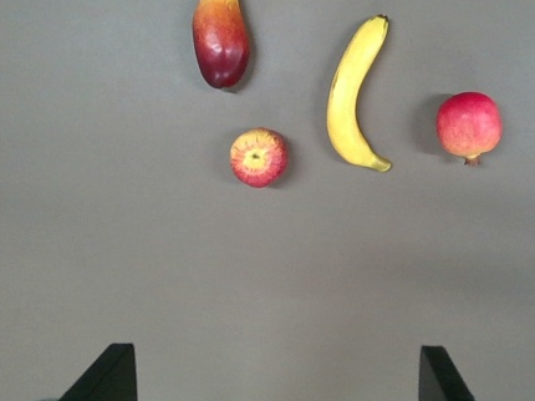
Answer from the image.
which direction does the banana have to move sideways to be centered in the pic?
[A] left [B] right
A
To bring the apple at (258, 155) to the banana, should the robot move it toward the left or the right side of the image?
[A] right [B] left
A
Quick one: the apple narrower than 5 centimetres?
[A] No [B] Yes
A
